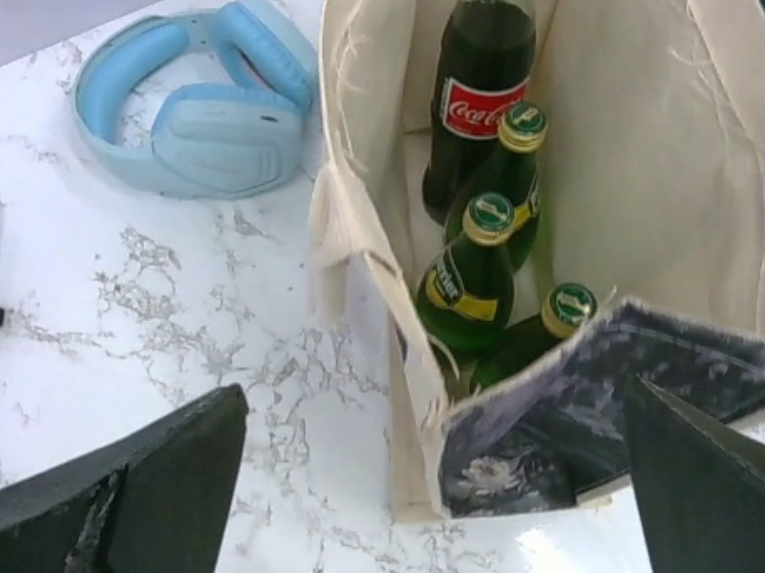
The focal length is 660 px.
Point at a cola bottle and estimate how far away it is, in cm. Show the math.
Location: (490, 32)
Opposite edges: (440, 60), (527, 74)
Span in pixels = √((527 − 440)² + (74 − 60)²) = 88 px
Actual span ≈ 5.6 cm
Depth = focal length × actual span / span in pixels = 660 × 5.6 / 88 = 42.0 cm
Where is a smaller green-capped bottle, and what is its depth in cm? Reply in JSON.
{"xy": [465, 299], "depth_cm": 40.9}
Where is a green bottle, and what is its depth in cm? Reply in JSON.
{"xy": [508, 171], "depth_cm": 40.9}
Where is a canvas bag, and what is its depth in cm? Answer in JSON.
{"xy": [694, 196], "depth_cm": 32.2}
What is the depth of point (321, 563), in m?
0.450
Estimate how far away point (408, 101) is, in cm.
55.0
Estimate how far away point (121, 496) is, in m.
0.091
